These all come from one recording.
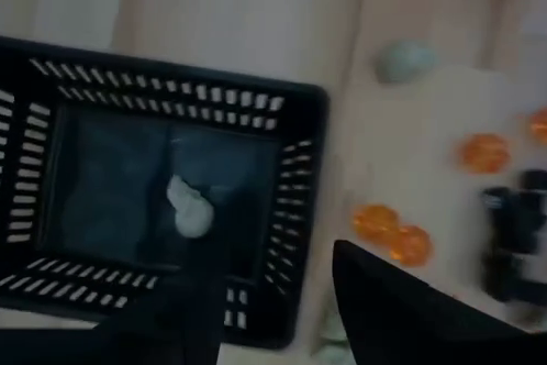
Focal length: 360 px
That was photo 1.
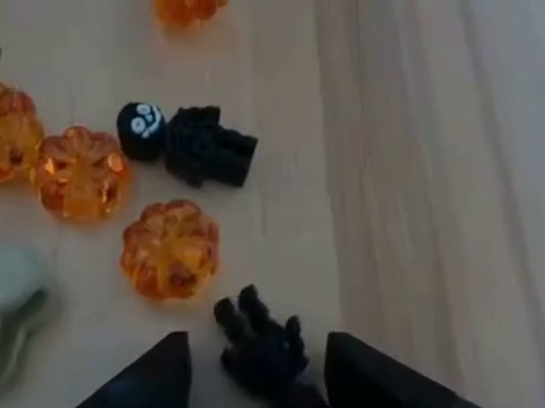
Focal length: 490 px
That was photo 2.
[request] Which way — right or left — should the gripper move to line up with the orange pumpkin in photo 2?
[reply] left
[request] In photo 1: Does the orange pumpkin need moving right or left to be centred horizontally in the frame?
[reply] left
